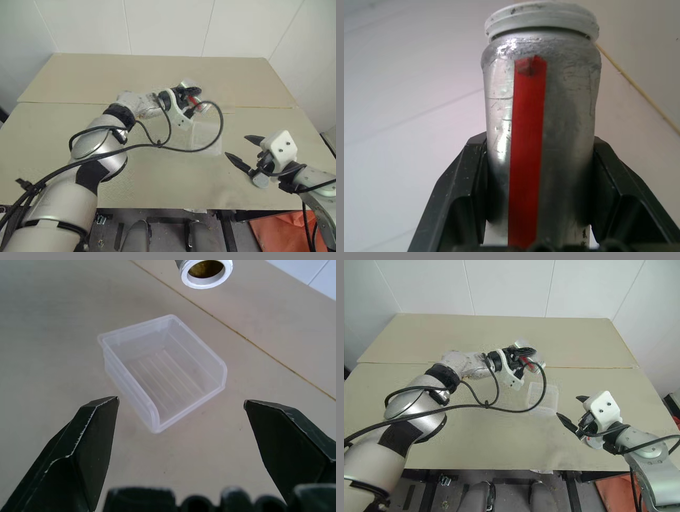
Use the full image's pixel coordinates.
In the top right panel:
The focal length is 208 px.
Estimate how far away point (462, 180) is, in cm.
6.1
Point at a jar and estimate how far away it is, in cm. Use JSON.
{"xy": [541, 131], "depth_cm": 6.1}
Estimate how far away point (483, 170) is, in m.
0.067
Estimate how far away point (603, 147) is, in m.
0.073
